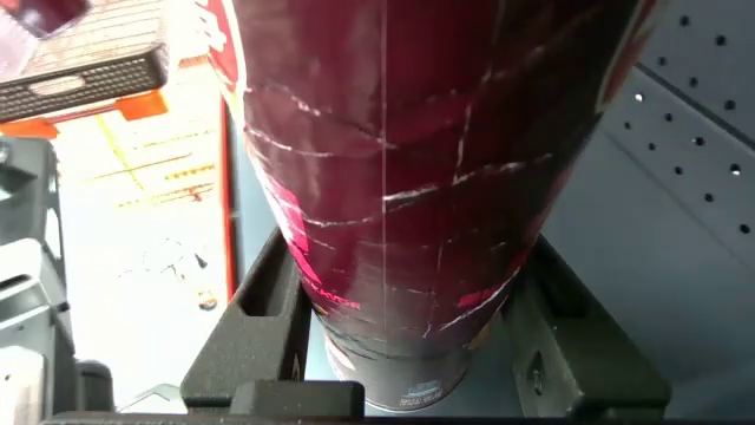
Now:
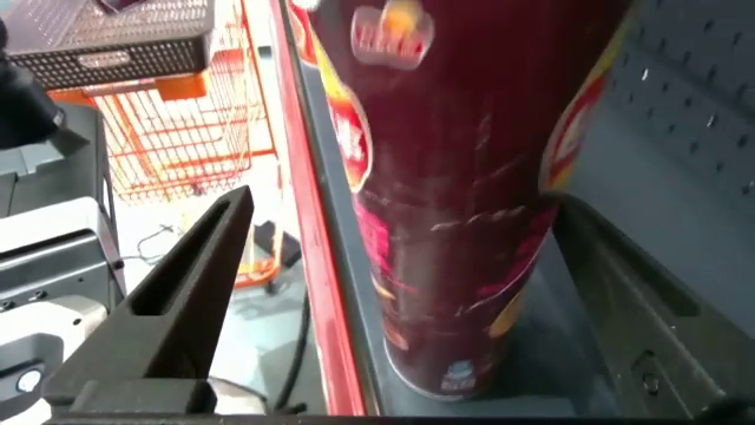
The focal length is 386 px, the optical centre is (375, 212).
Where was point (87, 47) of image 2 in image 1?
[38, 75]
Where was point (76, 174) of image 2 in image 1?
[19, 212]
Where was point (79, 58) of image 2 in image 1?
[32, 86]
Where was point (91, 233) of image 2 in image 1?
[29, 278]
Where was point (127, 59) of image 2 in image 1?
[82, 83]
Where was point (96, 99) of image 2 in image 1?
[57, 126]
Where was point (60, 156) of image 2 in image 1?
[5, 193]
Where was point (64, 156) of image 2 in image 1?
[8, 193]
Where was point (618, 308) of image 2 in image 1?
on the gripper
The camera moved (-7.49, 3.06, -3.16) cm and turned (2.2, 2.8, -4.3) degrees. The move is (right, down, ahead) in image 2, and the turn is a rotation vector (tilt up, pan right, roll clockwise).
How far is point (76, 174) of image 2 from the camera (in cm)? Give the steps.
Same point in image 1: (19, 212)
Lens distortion: small
With the camera's turn undone = (19, 212) rotated by (-2.2, -2.8, 4.3) degrees = (-17, 198)
Parallax in x = -17 - 76 = -93 px
Pixels from centre = -17 - 375 = -392 px
Depth = (focal length * move right - pixels from centre * move ahead) / parallax = (386 * (-7.49) - (-392) * (-3.16)) / (-93) = (-2891.14 - 1238.72) / (-93) = -4129.86 / (-93) = 44.4 cm
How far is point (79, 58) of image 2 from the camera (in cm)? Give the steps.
Same point in image 1: (32, 86)
Lens distortion: small
With the camera's turn undone = (32, 86) rotated by (-2.2, -2.8, 4.3) degrees = (12, 70)
Parallax in x = 12 - 79 = -67 px
Pixels from centre = 12 - 375 = -363 px
Depth = (focal length * move right - pixels from centre * move ahead) / parallax = (386 * (-7.49) - (-363) * (-3.16)) / (-67) = (-2891.14 - 1147.08) / (-67) = -4038.22 / (-67) = 60.3 cm
